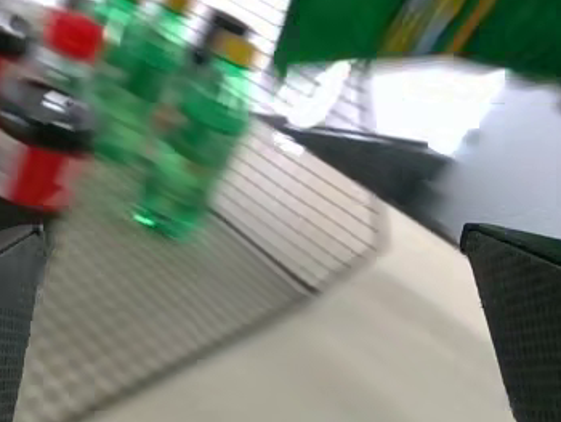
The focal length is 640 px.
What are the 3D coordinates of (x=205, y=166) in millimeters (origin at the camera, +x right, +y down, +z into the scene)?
(-54, -32, 451)

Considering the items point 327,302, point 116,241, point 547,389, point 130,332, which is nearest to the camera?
point 547,389

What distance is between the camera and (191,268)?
458 millimetres

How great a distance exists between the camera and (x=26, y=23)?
0.363m

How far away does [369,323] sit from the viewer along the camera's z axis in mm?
536

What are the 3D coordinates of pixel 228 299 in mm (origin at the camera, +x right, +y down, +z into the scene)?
(-38, 63, 451)

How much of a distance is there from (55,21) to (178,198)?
19.9cm

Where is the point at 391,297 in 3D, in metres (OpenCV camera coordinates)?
(0.100, 0.079, 0.601)

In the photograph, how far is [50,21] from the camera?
0.280m

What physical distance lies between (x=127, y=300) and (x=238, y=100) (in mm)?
162

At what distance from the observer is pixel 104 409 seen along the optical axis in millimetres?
301

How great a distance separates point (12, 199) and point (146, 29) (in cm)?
23.3

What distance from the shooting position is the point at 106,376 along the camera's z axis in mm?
320

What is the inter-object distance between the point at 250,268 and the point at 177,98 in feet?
0.489

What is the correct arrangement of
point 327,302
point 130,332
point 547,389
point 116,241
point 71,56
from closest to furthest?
1. point 547,389
2. point 71,56
3. point 130,332
4. point 116,241
5. point 327,302

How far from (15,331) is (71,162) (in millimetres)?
228

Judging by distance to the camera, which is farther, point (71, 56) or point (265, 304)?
point (265, 304)

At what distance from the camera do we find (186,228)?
48.4 cm

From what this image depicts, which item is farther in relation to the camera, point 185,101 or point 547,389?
point 185,101

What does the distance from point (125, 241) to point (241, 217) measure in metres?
0.153

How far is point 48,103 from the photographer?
286mm

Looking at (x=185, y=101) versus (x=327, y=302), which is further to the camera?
(x=327, y=302)

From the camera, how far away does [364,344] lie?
0.499 m
